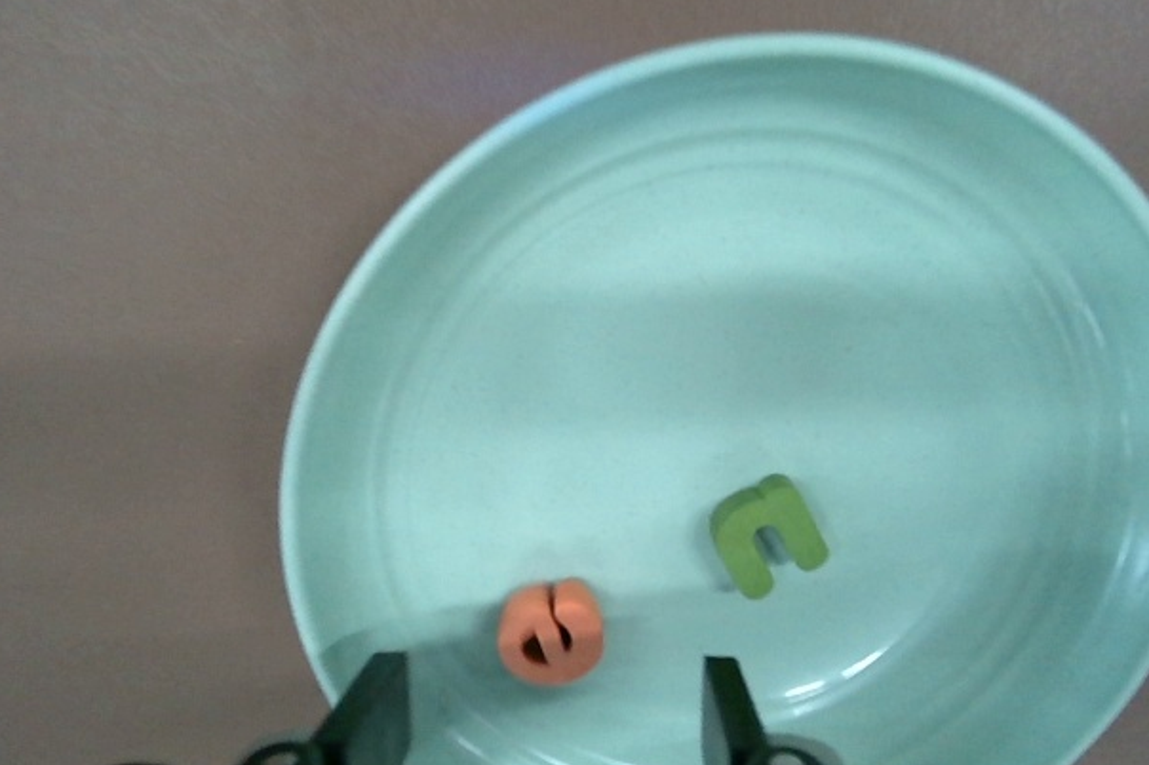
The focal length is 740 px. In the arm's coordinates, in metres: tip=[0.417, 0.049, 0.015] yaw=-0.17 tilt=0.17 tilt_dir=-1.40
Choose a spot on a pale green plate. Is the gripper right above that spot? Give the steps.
Pale green plate: pixel (834, 263)
Spot straight below the gripper: (558, 658)
Offset right in the image ≈ 0.063 m
Offset up in the image ≈ 0.091 m
Image right, in the arm's axes = (cos(yaw), sin(yaw)) = (cos(-0.17), sin(-0.17)) = (0.986, -0.169)
Image up, in the arm's axes = (-sin(yaw), cos(yaw)) = (0.169, 0.986)
Move = offset right × image right + offset up × image up = 0.063 × (0.986, -0.169) + 0.091 × (0.169, 0.986) = (0.077, 0.079) m
Target = tip + move = (0.417, 0.049) + (0.077, 0.079) = (0.494, 0.128) m
Distance to move = √(0.077² + 0.079²) = 0.110 m
Lined up (within 0.02 m)? 0.110 ≥ 0.02, so no
